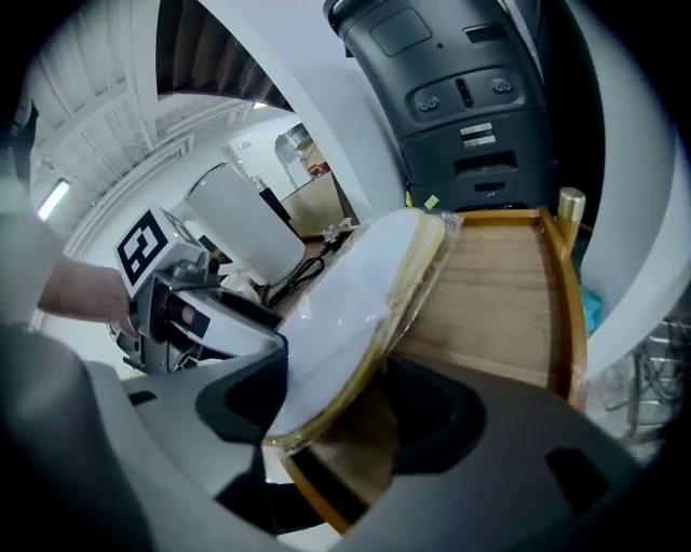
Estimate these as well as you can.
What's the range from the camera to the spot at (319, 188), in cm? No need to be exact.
64 centimetres
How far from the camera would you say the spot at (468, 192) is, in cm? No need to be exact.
42 centimetres
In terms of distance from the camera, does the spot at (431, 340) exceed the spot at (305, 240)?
No
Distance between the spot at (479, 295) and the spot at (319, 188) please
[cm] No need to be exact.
69 centimetres
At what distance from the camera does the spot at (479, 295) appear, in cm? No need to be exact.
10 centimetres
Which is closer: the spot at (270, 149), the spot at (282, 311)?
The spot at (282, 311)
